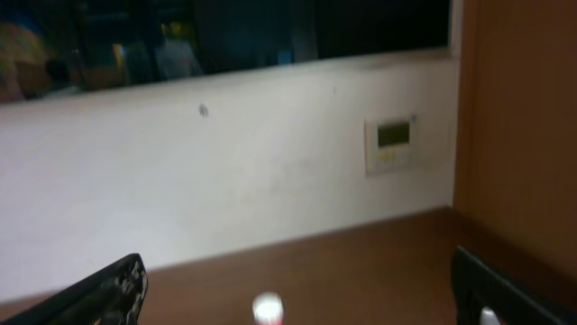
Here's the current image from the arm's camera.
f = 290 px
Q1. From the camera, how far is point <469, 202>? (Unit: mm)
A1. About 714 mm.

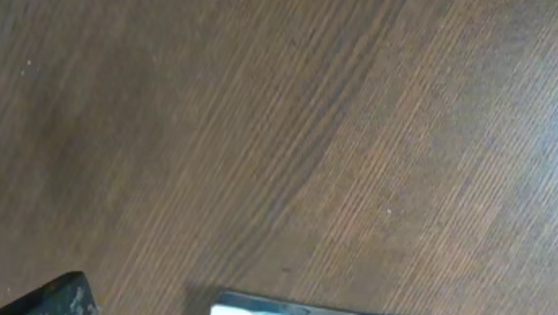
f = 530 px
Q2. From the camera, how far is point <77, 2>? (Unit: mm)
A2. About 304 mm.

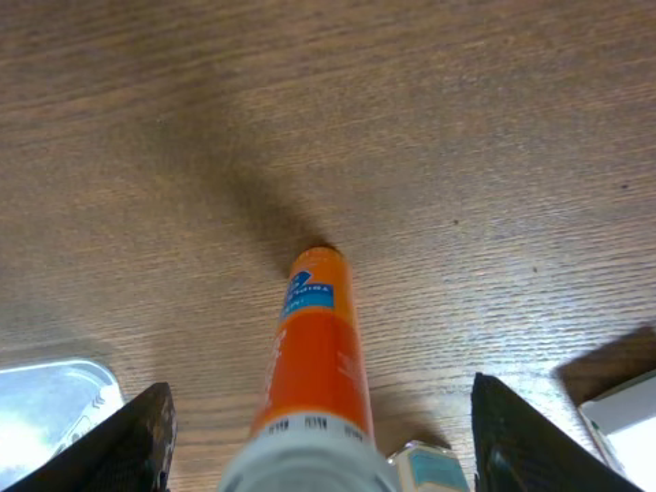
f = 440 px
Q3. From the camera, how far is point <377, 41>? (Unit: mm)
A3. About 183 mm.

